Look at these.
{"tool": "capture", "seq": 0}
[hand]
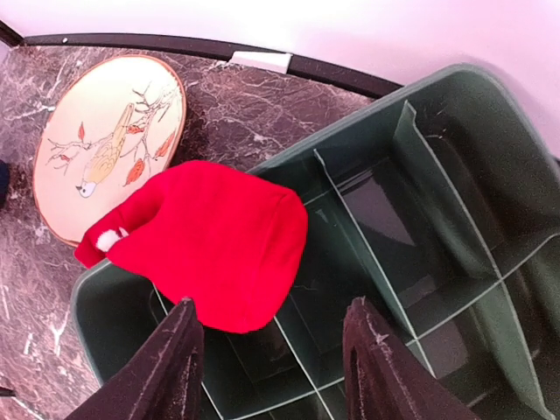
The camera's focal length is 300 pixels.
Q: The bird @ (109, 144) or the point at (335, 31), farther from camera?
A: the bird @ (109, 144)
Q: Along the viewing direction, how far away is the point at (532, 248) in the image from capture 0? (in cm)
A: 12.4 centimeters
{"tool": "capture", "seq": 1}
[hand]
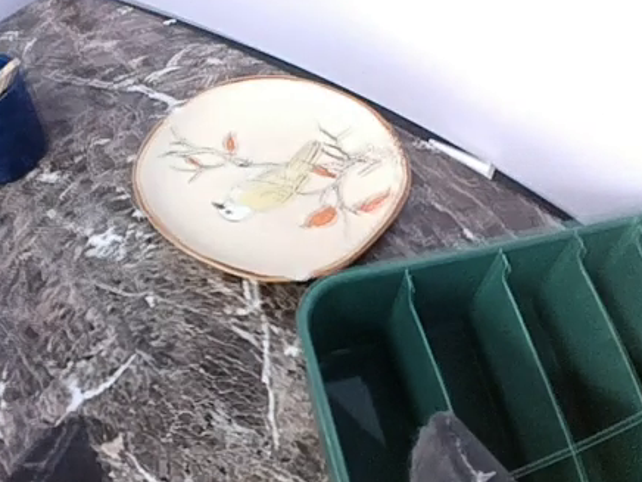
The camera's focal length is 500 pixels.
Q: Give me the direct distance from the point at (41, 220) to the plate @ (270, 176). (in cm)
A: 18.3 centimeters
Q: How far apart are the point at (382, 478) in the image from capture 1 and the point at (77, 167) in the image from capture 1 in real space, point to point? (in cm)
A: 39.0 centimeters
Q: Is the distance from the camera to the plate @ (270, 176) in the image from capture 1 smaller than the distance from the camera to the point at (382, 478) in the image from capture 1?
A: no
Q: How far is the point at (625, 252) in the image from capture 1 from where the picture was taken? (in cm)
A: 30.8 centimeters
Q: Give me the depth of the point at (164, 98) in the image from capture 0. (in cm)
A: 25.2 centimeters
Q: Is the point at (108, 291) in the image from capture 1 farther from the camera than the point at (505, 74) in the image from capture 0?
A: yes
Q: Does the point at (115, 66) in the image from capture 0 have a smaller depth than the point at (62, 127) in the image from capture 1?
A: yes
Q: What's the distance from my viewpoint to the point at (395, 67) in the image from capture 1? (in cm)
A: 44.1 centimeters
